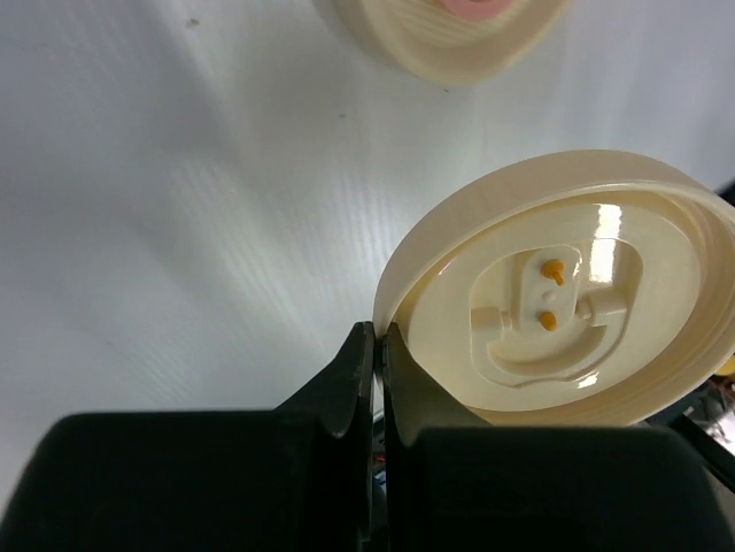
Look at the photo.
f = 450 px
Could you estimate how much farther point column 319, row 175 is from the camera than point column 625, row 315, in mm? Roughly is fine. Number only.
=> 42
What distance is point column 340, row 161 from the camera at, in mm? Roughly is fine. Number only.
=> 189
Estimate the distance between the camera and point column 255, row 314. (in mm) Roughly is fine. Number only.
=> 221
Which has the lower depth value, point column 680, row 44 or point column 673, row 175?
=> point column 673, row 175
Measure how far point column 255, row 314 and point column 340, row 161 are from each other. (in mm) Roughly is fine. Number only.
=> 86
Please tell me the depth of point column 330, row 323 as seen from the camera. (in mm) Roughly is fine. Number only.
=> 258
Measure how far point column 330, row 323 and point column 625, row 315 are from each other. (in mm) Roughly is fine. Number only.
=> 156
